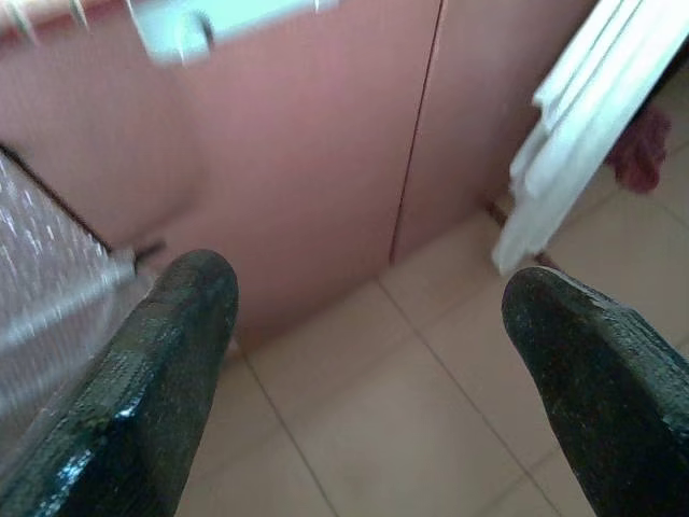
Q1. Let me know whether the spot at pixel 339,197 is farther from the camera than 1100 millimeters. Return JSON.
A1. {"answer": false}

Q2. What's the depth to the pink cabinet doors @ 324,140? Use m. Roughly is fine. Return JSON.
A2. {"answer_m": 0.45}

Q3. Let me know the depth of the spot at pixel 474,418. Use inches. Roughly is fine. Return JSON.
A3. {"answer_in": 32}

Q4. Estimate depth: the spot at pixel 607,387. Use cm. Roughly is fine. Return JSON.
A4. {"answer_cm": 7}

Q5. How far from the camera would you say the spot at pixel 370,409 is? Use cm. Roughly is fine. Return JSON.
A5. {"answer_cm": 83}

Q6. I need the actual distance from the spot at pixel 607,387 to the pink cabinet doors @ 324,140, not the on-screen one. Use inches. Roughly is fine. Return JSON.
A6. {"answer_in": 16}

